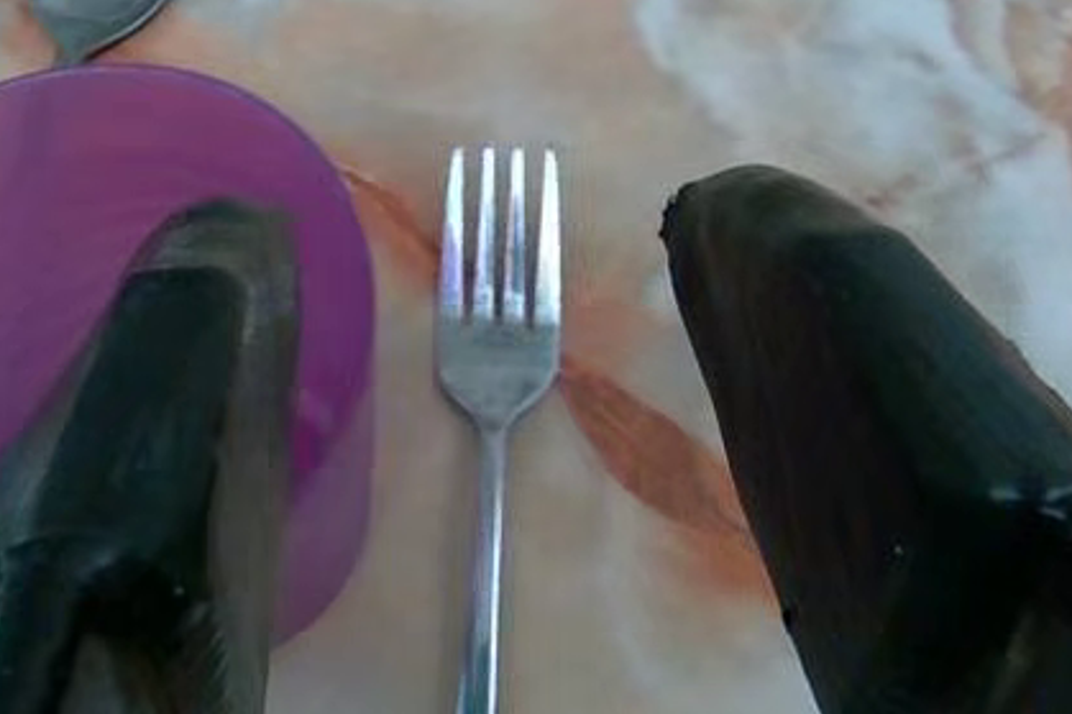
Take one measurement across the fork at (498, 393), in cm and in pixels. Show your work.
Real size ≈ 10.8 cm
Edges: (498, 147), (498, 699)
Apparent size = 699 − 147 = 552 px
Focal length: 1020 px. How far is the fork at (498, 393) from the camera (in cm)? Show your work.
Depth = focal length × real size / apparent size = 1020 × 10.8 / 552 = 20.0 cm
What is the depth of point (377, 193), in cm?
21.3
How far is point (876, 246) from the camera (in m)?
0.08
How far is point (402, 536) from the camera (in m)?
0.17
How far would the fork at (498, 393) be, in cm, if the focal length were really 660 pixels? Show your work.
Depth = focal length × real size / apparent size = 660 × 10.8 / 552 = 12.9 cm
